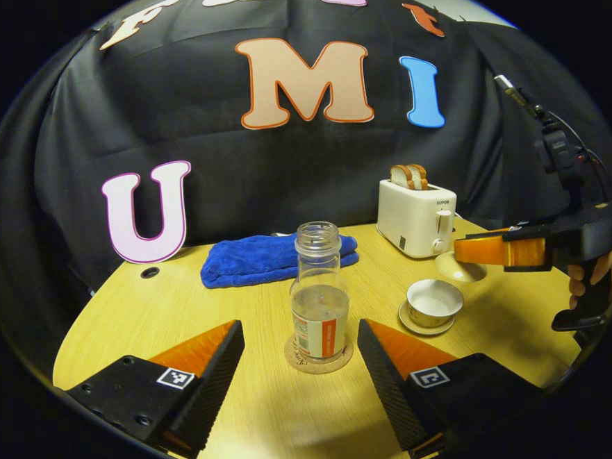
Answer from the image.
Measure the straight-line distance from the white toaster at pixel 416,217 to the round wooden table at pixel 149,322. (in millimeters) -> From the white toaster at pixel 416,217 to the round wooden table at pixel 149,322 it is 532 mm.
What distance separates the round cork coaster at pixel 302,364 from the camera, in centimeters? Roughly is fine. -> From where the picture was taken, the round cork coaster at pixel 302,364 is about 21 cm away.
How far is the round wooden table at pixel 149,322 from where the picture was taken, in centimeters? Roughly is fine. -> The camera is separated from the round wooden table at pixel 149,322 by 27 cm.
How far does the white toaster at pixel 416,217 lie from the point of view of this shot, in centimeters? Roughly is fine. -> From the viewpoint of this photo, the white toaster at pixel 416,217 is 41 cm away.
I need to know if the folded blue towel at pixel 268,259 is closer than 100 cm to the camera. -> Yes
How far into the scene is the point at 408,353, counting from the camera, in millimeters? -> Measured from the camera, the point at 408,353 is 91 mm away.
